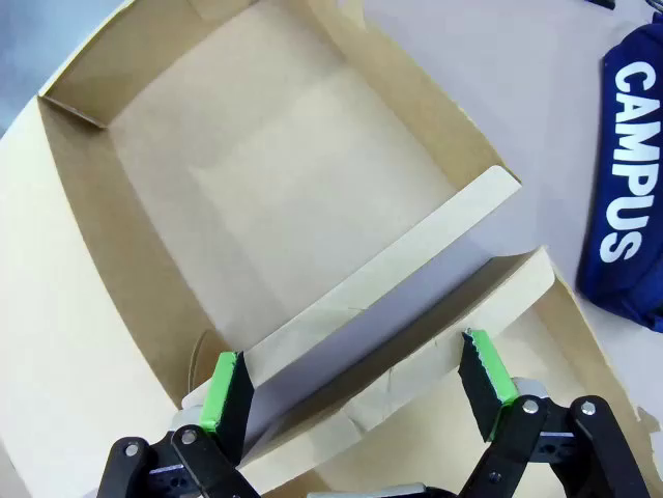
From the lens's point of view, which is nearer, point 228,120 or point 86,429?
point 86,429

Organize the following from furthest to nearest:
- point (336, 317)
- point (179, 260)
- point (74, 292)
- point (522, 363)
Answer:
point (179, 260)
point (522, 363)
point (74, 292)
point (336, 317)

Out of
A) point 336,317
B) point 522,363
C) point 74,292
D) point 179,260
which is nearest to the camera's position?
point 336,317

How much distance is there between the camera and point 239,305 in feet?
0.800

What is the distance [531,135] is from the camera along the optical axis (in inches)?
8.92

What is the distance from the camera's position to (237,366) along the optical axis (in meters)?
0.127

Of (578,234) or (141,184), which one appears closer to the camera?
(578,234)

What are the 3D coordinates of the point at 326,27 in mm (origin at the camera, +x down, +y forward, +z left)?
(-160, 232, 3)

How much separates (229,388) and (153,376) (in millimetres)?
71

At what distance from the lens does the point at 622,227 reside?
18.5cm

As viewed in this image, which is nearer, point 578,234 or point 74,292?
point 74,292

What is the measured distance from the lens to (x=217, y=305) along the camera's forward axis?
0.246m

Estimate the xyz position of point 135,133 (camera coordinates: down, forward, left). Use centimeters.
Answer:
(-9.7, 26.3, 15.7)

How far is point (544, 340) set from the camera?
217 millimetres

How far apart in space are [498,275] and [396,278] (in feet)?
0.186

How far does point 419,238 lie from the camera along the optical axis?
0.141m

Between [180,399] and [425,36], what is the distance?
0.282m

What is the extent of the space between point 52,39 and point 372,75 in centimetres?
38.2

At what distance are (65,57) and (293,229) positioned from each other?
32.7 cm

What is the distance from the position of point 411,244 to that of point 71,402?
19.3 cm

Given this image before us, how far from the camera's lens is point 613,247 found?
18.6cm

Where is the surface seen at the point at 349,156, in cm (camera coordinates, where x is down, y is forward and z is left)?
(-6.4, 24.0, -1.2)

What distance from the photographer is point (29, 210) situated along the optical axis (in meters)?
0.177
